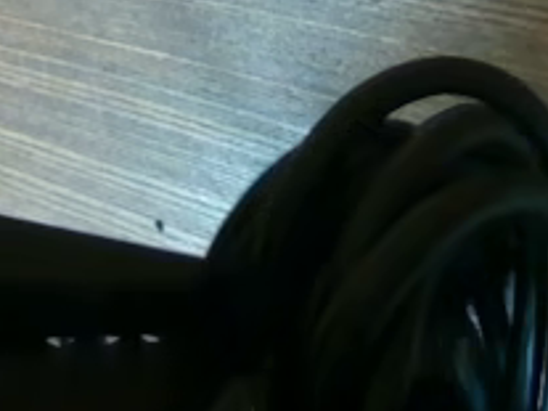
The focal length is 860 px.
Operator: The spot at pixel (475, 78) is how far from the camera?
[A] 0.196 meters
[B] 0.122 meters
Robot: B
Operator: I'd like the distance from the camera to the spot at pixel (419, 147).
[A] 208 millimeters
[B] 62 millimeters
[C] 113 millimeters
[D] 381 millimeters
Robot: C
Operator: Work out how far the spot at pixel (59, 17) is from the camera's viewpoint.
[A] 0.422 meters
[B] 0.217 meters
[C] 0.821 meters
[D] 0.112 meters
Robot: B
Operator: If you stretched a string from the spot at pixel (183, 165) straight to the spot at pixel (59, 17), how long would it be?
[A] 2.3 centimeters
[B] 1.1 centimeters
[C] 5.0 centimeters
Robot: C
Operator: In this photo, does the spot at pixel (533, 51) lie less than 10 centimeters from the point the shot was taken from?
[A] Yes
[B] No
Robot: B
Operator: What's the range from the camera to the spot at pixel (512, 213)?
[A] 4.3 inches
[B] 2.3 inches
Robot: A
